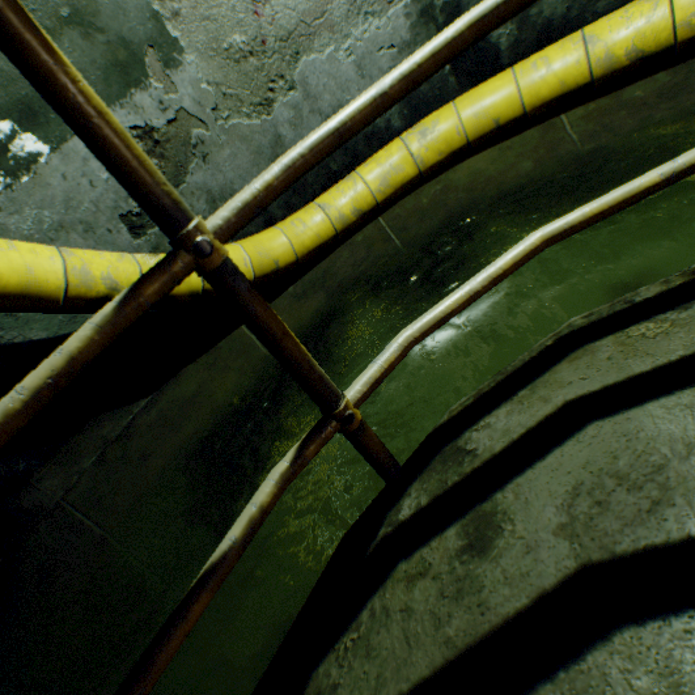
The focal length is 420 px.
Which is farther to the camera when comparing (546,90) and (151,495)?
(546,90)

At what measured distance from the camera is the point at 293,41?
3404 millimetres

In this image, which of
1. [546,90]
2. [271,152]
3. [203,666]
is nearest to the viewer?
[203,666]

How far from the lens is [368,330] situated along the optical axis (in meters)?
3.21

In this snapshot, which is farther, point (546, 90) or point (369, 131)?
point (369, 131)

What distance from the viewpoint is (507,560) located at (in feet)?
2.62

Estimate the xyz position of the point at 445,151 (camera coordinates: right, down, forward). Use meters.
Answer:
(0.83, -1.68, 3.63)

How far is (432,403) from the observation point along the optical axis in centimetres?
253

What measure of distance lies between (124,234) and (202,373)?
4.37 ft

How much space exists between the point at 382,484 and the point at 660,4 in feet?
11.6

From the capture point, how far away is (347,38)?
345 cm

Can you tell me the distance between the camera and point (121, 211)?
11.0 ft

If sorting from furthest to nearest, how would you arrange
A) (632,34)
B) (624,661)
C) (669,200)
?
(632,34) > (669,200) > (624,661)

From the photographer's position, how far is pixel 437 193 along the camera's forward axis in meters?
3.80

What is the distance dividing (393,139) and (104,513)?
3.99m

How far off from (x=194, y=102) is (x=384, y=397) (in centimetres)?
286

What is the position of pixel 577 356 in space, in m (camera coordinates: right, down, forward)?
(0.55, 0.02, 1.03)

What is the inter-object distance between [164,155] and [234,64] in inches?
36.8

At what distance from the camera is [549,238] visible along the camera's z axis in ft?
3.20

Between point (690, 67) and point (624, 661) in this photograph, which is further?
point (690, 67)

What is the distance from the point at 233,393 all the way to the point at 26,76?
3076 mm

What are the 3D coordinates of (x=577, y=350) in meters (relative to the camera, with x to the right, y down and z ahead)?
(0.56, 0.01, 1.05)

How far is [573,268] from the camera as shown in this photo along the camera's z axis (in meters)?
2.72
